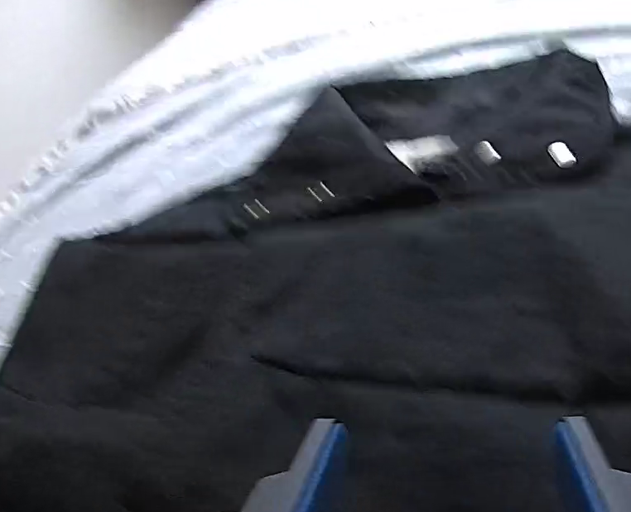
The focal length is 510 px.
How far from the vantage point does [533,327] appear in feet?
0.560

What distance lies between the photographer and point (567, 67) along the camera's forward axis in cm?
31.5

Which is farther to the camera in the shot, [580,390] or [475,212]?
[475,212]

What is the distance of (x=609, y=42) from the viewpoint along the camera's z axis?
0.403 metres

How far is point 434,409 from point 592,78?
259 millimetres

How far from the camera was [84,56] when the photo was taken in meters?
1.508

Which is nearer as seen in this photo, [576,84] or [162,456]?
[162,456]

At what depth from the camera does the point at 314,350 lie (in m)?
0.211

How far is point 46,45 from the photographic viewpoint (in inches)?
54.51

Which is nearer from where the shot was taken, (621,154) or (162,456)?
(162,456)

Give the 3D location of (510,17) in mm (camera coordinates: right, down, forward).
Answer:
(208, -283, 518)

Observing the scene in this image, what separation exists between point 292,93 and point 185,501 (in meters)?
0.471

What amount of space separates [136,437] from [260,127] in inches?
14.95

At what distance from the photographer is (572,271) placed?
0.598 ft

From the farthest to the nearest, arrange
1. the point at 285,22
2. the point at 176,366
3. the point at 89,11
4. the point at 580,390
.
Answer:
the point at 89,11 → the point at 285,22 → the point at 176,366 → the point at 580,390

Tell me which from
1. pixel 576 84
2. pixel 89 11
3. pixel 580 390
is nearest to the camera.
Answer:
pixel 580 390

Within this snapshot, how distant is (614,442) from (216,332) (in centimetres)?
18.3

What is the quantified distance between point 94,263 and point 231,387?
0.187 m

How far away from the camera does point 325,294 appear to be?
23.3 cm

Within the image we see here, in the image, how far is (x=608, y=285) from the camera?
0.172 metres

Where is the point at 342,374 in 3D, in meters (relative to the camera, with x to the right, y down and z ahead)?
(0.010, 0.046, 0.195)

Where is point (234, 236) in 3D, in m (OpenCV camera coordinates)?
(-0.049, -0.012, 0.307)

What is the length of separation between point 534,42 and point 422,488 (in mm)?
457
